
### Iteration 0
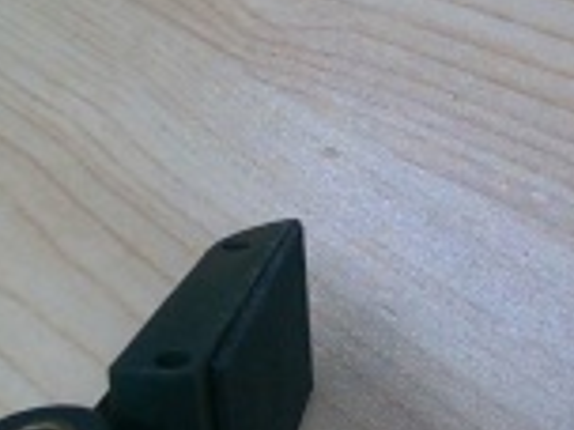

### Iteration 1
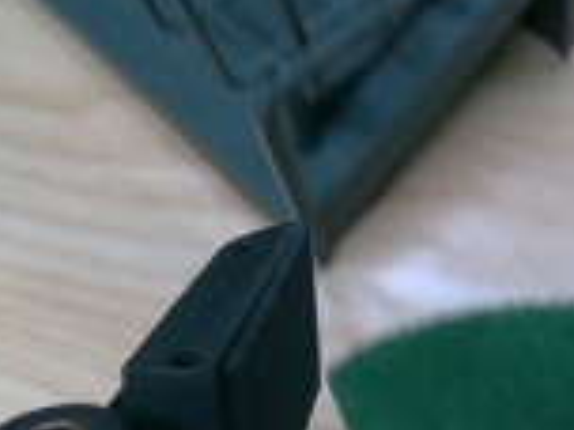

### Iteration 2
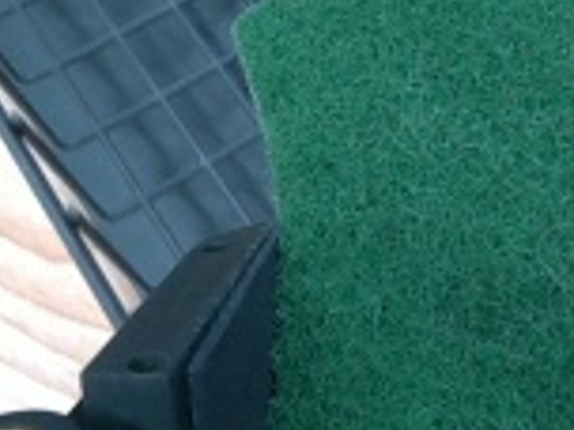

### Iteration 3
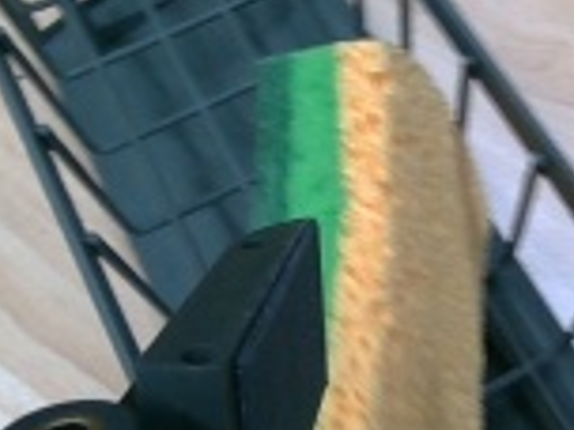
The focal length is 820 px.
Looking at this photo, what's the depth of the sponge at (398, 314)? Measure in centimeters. 13 centimeters
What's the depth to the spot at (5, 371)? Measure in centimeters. 26 centimeters
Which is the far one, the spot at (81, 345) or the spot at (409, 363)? The spot at (81, 345)
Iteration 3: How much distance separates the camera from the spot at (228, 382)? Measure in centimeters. 7 centimeters
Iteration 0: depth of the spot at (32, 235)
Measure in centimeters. 13 centimeters
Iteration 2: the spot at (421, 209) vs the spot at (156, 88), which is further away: The spot at (156, 88)
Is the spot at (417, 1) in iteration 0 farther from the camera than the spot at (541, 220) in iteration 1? No
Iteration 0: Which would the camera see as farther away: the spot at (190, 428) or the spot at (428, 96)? The spot at (428, 96)
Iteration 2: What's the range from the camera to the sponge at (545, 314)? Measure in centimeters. 8 centimeters
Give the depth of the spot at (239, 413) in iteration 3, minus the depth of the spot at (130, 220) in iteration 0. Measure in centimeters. -5 centimeters
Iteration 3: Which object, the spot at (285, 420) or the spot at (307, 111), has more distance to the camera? The spot at (307, 111)
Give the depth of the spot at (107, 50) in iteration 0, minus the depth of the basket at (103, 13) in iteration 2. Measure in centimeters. -12 centimeters
